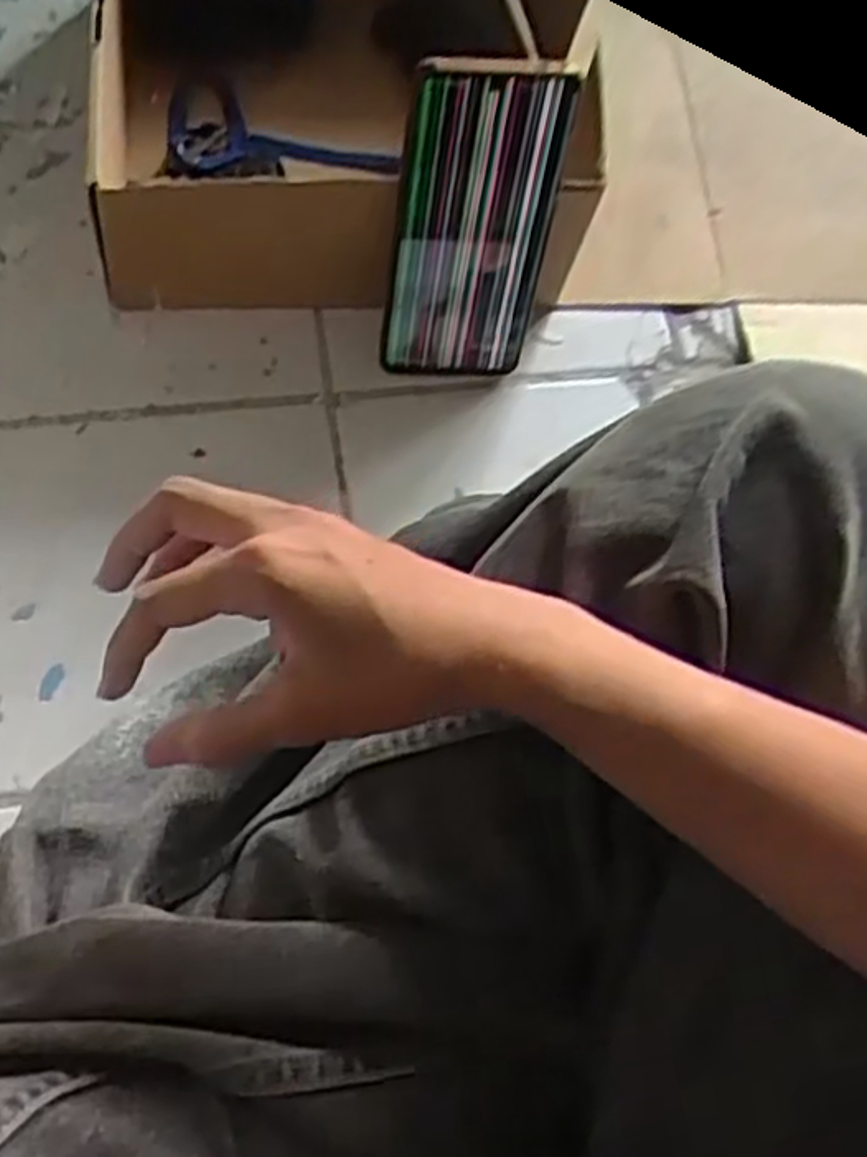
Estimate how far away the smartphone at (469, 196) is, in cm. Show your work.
Opposite edges: (503, 60), (446, 374)
Physical span across the line of sight ≈ 16.1 cm
Apparent span = √((503 - 446)² + (374 - 60)²) = 319 px
Focal length ≈ 1100 px
Distance = focal length × physical span / apparent span = 1100 × 16.1 / 319 = 55.5 cm
